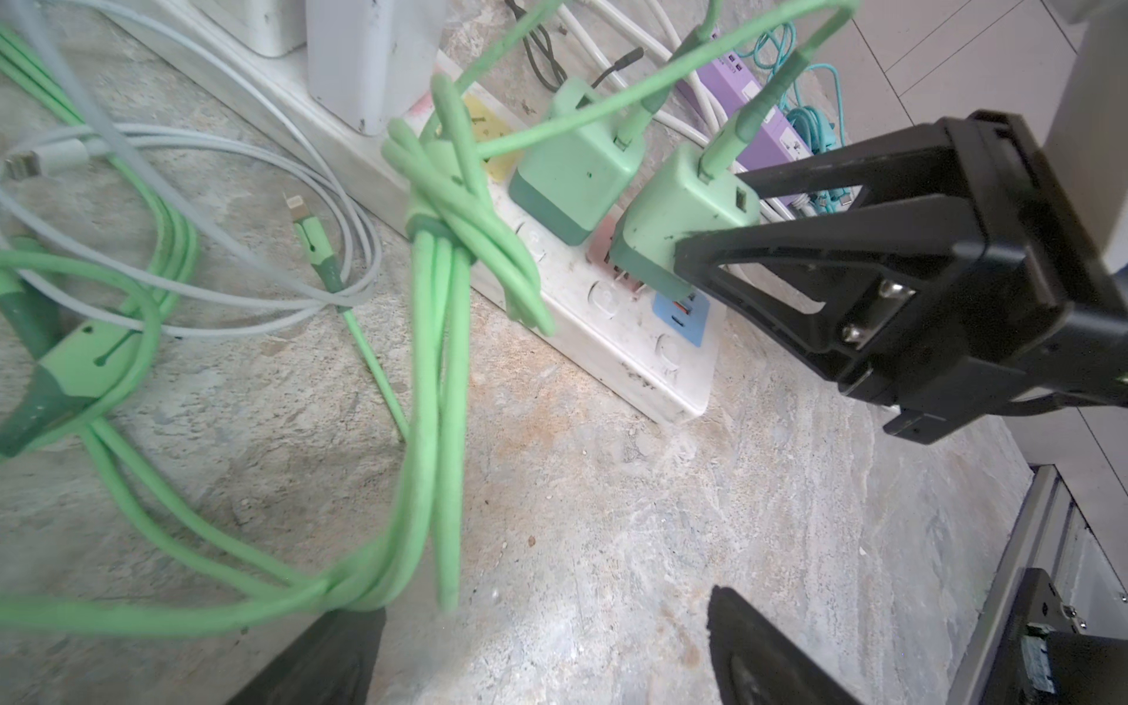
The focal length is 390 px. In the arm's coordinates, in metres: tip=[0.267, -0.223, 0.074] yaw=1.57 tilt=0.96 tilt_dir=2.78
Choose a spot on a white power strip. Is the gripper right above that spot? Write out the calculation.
White power strip: pixel (613, 336)
Spot straight below the gripper: (461, 586)
Error right in the image ~ 0.054 m
Error up in the image ~ 0.096 m
Image right, in the arm's axes = (cos(yaw), sin(yaw)) = (cos(1.57), sin(1.57)) = (0.001, 1.000)
Image up, in the arm's axes = (-sin(yaw), cos(yaw)) = (-1.000, 0.001)
Move = error right * image right + error up * image up = 0.054 * (0.001, 1.000) + 0.096 * (-1.000, 0.001) = (-0.096, 0.054) m
Target = tip + move = (0.267, -0.223) + (-0.096, 0.054) = (0.171, -0.169) m
Distance to move = sqrt((-0.096)**2 + 0.054**2) = 0.110 m
Lined up (within 0.02 m)? 0.110 >= 0.02, so no
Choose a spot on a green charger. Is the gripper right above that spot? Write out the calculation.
Green charger: pixel (573, 174)
Spot straight below the gripper: (461, 586)
Error right in the image ~ 0.015 m
Error up in the image ~ 0.138 m
Image right, in the arm's axes = (cos(yaw), sin(yaw)) = (cos(1.57), sin(1.57)) = (0.001, 1.000)
Image up, in the arm's axes = (-sin(yaw), cos(yaw)) = (-1.000, 0.001)
Move = error right * image right + error up * image up = 0.015 * (0.001, 1.000) + 0.138 * (-1.000, 0.001) = (-0.138, 0.015) m
Target = tip + move = (0.267, -0.223) + (-0.138, 0.015) = (0.129, -0.208) m
Distance to move = sqrt((-0.138)**2 + 0.015**2) = 0.139 m
Lined up (within 0.02 m)? 0.139 >= 0.02, so no
